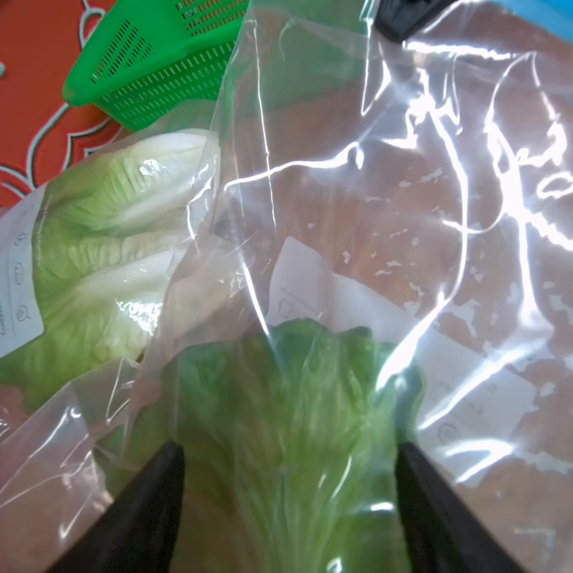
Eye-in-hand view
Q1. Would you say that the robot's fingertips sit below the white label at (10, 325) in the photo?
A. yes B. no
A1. A. yes

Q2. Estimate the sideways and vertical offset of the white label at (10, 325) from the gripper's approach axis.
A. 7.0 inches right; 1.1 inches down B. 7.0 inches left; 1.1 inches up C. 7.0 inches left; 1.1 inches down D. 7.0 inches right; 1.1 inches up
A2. C. 7.0 inches left; 1.1 inches down

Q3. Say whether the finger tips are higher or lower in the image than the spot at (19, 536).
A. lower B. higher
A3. B. higher

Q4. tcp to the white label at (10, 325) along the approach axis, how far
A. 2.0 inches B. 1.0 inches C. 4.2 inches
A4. C. 4.2 inches

